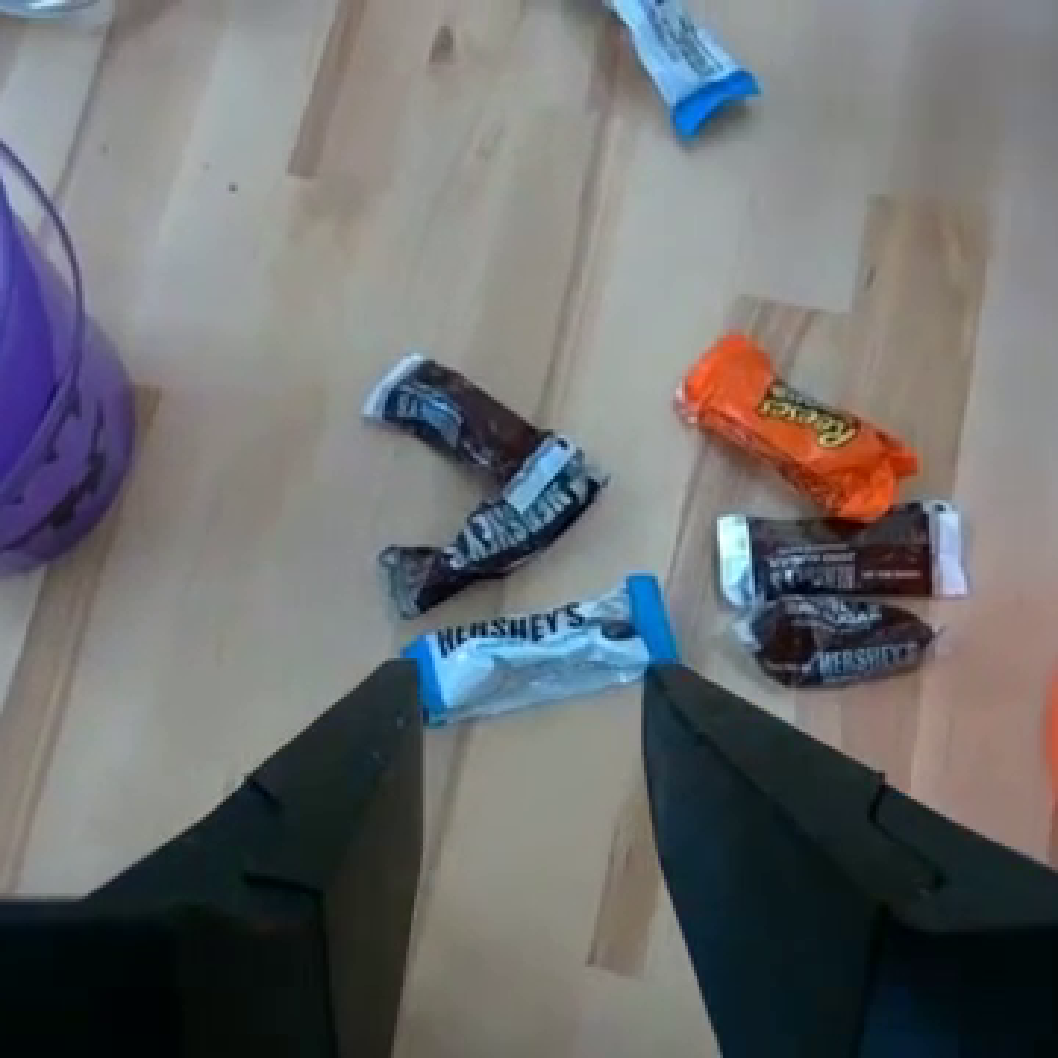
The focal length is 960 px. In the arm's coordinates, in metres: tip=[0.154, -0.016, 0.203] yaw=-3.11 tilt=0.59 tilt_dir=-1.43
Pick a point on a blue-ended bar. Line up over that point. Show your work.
Blue-ended bar: pixel (533, 653)
Going straight down, the gripper lands at: (530, 747)
Gap right in the image: about 0.001 m
Gap up in the image: about 0.029 m
Image right, in the arm's axes = (cos(yaw), sin(yaw)) = (cos(-3.11), sin(-3.11)) = (-1.000, -0.032)
Image up, in the arm's axes = (-sin(yaw), cos(yaw)) = (0.032, -1.000)
Move = gap right * image right + gap up * image up = 0.001 * (-1.000, -0.032) + 0.029 * (0.032, -1.000) = (0.000, -0.029) m
Target = tip + move = (0.154, -0.016) + (0.000, -0.029) = (0.154, -0.045) m
Length of the move = sqrt(0.000^2 + (-0.029)^2) = 0.029 m
Lined up already (within 0.02 m)? 0.029 >= 0.02, so no
